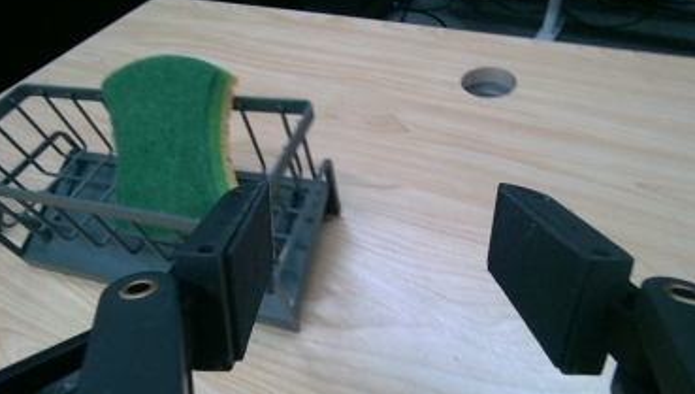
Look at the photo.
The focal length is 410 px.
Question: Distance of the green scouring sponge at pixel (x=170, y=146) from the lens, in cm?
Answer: Approximately 22.1 centimeters.

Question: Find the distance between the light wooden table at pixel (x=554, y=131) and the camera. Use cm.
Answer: Approximately 33.0 centimeters.

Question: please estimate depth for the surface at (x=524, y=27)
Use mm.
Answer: Approximately 1599 millimeters.

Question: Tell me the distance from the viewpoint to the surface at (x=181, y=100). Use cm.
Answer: Approximately 22.1 centimeters.

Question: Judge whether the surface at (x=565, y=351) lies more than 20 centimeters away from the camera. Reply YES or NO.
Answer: NO.

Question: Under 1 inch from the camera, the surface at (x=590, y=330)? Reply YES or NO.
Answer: NO.

